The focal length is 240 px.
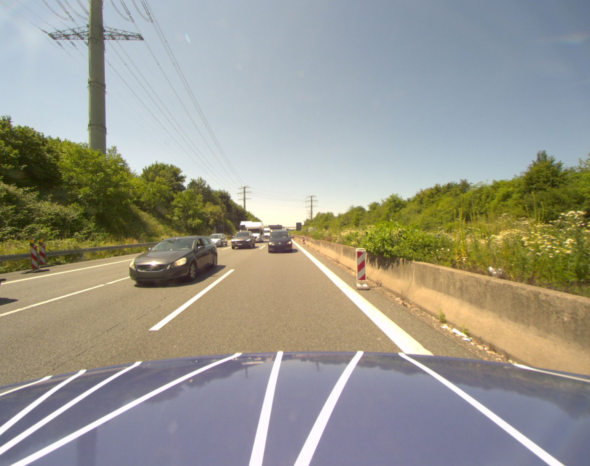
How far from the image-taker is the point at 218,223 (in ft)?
191

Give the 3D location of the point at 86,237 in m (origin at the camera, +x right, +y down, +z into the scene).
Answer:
(-15.47, 0.31, 16.48)

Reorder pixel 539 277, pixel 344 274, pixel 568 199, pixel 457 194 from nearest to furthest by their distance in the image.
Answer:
pixel 539 277
pixel 344 274
pixel 568 199
pixel 457 194

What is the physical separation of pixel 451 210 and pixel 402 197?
93.7 feet

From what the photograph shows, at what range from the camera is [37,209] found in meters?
16.0

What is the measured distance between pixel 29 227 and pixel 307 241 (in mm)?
21860

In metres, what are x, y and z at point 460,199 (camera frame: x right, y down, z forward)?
(24.49, -4.98, 37.08)

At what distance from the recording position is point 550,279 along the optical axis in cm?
293

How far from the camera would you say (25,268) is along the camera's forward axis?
31.2 feet

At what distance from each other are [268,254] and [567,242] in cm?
1469

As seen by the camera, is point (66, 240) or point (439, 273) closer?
point (439, 273)

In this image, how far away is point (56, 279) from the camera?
28.4 ft

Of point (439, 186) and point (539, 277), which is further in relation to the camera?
point (439, 186)

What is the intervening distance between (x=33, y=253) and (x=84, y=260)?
105 inches

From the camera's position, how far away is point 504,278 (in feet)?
12.1

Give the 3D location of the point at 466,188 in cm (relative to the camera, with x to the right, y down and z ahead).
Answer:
(2643, -682, 3848)

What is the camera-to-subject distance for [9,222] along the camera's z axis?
1330cm

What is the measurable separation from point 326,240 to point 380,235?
8330 millimetres

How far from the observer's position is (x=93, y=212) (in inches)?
845

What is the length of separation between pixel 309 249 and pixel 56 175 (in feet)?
81.0

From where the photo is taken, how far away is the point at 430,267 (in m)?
5.02

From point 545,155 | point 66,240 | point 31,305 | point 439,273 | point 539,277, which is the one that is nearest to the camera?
point 539,277

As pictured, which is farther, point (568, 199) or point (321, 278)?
point (568, 199)
